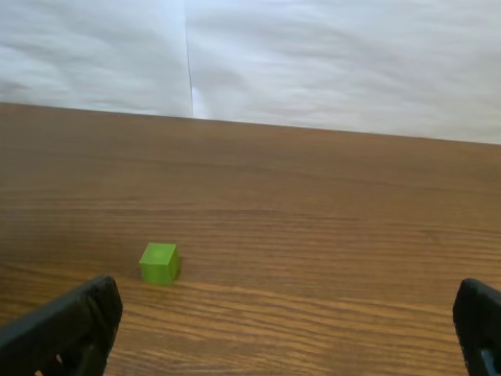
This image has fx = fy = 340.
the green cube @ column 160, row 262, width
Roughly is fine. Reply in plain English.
Side to side, the width of the green cube @ column 160, row 262 is about 0.03 metres.
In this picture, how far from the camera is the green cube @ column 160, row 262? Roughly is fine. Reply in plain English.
In this image, the depth of the green cube @ column 160, row 262 is roughly 0.30 metres.
